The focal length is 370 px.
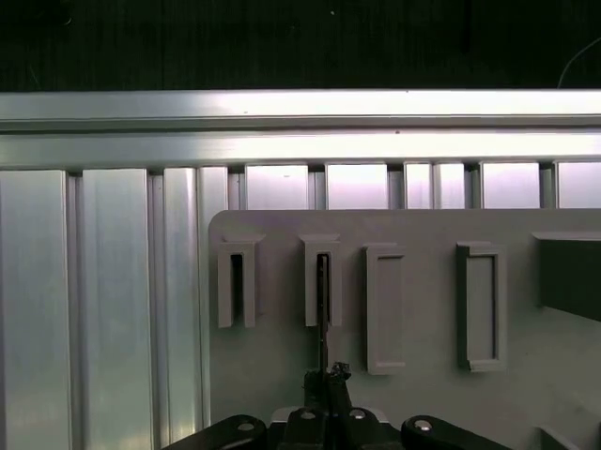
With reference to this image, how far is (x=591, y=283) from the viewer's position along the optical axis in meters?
0.15

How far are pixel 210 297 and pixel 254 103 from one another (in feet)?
0.32

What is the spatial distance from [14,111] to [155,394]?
153 millimetres

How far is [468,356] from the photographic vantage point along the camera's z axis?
0.17 metres

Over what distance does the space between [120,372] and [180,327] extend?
3.7 cm

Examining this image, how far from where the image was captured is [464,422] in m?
0.18

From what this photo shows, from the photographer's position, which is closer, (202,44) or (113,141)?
(113,141)

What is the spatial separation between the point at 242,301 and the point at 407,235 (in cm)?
8.4

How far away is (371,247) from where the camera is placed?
17.0 centimetres

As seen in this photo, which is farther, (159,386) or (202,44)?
(202,44)

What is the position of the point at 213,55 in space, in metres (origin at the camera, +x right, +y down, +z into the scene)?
(-0.223, -0.457, 0.966)

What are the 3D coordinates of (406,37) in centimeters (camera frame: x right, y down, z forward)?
(29.0, -52.2, 100.1)

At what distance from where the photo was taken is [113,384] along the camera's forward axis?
7.11 inches

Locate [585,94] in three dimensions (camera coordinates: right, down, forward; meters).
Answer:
(0.147, -0.070, 0.190)

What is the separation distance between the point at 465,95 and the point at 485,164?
0.04m

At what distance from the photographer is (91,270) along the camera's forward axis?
0.18 metres

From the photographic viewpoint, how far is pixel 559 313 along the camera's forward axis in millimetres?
184

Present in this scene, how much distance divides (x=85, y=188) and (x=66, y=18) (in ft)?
3.46

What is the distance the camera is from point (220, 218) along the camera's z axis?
0.18 meters

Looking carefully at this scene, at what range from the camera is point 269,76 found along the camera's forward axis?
38.21 inches
